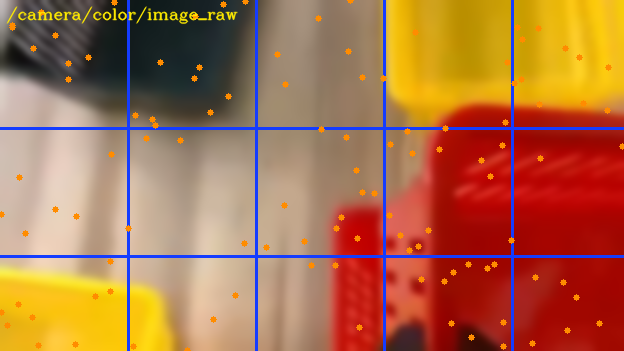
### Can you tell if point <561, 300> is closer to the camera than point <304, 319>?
yep

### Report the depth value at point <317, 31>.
approximately 352 millimeters

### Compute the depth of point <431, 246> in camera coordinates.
approximately 88 millimeters

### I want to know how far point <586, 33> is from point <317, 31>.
approximately 142 millimeters

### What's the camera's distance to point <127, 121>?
approximately 352 millimeters

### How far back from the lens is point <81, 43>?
approximately 355 millimeters

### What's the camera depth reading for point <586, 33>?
approximately 314 millimeters

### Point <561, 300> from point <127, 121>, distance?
approximately 258 millimeters

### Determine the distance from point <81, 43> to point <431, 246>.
approximately 311 millimeters

